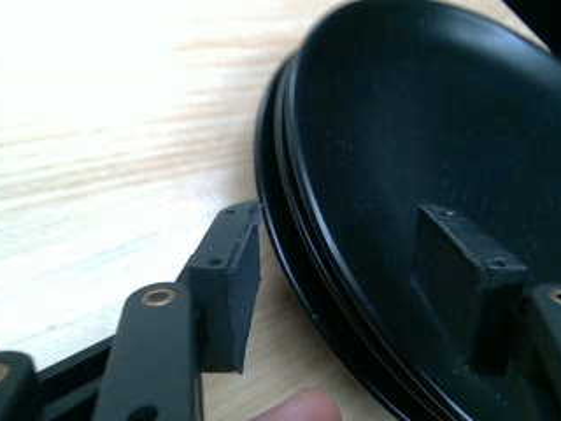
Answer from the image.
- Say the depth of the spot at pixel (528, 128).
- 7.9 in
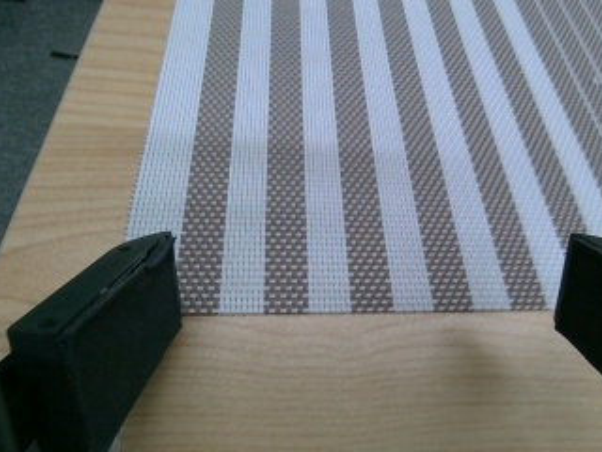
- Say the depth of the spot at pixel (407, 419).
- 3.8 in
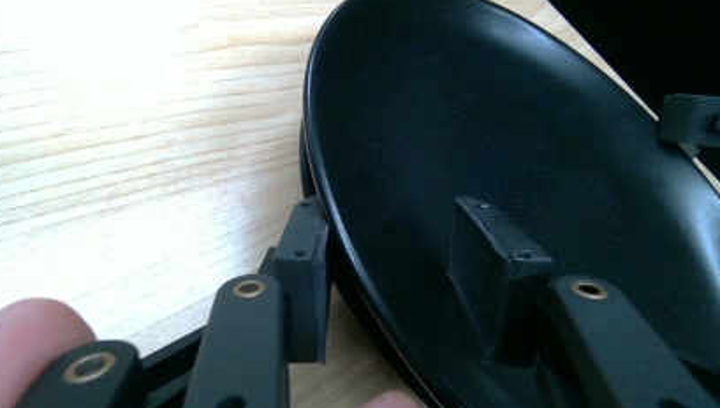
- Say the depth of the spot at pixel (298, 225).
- 3.3 in
